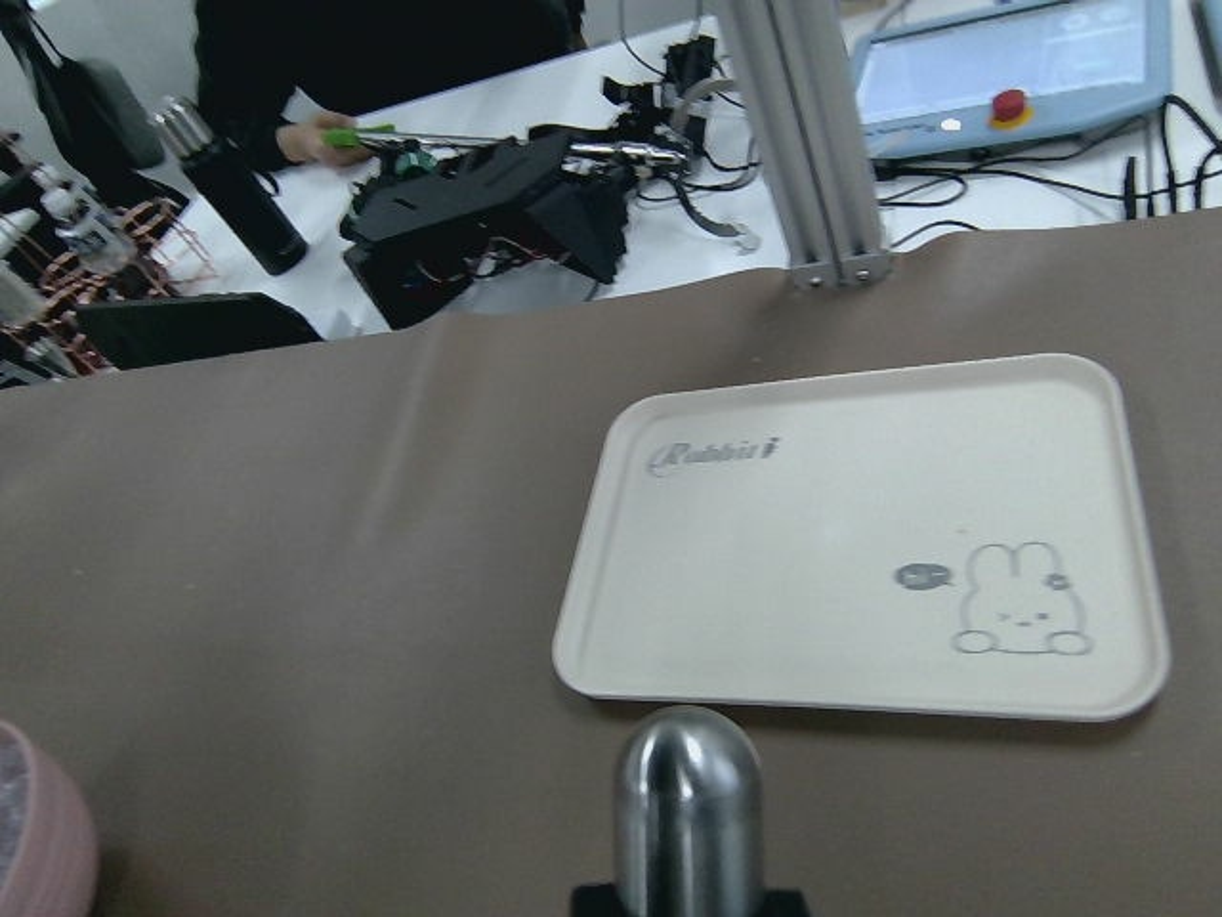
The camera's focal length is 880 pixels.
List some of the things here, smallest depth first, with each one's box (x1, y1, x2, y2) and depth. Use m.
1. pink bowl: [0, 720, 97, 917]; 0.464 m
2. white rectangular tray: [554, 353, 1169, 720]; 0.469 m
3. aluminum profile post: [720, 0, 890, 287]; 0.507 m
4. black water bottle: [153, 99, 307, 275]; 1.114 m
5. clear plastic bottle: [42, 187, 136, 277]; 1.147 m

